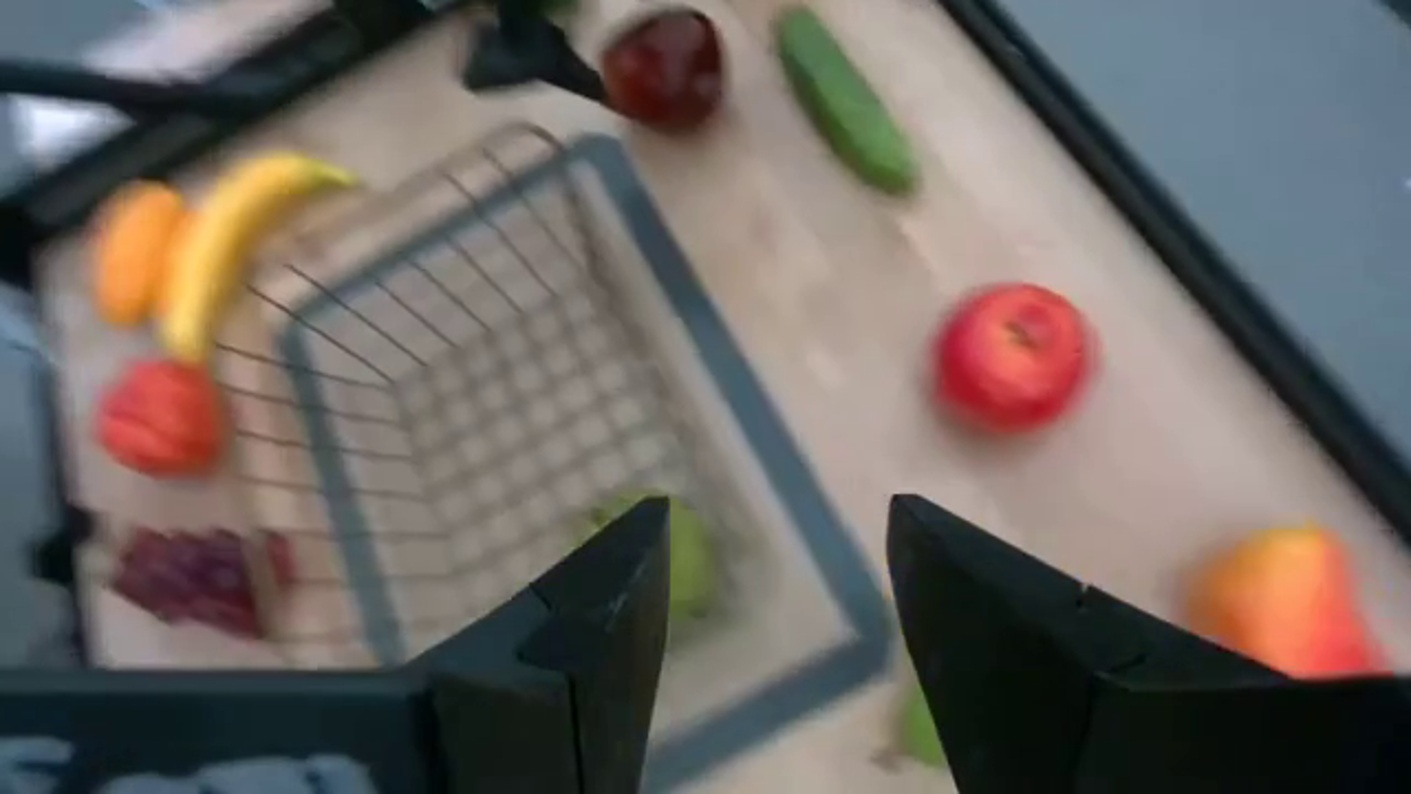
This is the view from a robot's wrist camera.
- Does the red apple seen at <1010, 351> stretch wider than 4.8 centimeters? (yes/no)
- yes
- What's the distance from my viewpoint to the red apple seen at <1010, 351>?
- I'd say 344 millimeters.
